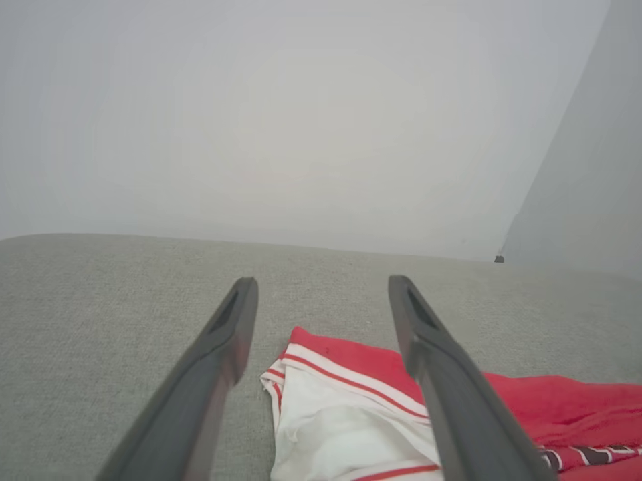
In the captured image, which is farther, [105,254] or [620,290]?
[620,290]

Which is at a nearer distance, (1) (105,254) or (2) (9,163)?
(1) (105,254)

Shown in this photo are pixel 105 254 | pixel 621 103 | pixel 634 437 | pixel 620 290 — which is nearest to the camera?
pixel 634 437

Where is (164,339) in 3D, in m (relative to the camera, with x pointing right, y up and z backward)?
(-0.132, -0.084, -0.274)

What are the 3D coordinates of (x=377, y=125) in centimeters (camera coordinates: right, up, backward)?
(10.7, 21.7, -62.0)

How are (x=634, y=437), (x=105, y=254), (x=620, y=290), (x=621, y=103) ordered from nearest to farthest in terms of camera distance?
(x=634, y=437)
(x=105, y=254)
(x=620, y=290)
(x=621, y=103)

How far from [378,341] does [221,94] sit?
0.487 m

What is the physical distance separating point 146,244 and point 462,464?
448 mm

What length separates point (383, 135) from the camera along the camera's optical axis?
630mm

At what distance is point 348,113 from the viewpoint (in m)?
0.604

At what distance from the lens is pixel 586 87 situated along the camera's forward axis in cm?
63.0

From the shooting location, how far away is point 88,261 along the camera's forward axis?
14.65 inches

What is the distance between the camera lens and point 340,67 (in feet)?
1.859

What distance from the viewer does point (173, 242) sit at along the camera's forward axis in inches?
17.55

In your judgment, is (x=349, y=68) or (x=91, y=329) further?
(x=349, y=68)

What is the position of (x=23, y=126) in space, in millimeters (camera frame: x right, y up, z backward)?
(-505, 195, -551)

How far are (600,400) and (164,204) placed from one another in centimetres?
69.9

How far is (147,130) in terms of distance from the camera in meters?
0.579

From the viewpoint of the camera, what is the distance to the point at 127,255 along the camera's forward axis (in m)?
0.393

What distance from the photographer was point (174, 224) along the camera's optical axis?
666 mm

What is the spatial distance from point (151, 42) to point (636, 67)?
0.860m

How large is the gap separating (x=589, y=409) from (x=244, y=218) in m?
0.599

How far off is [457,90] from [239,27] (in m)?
0.394
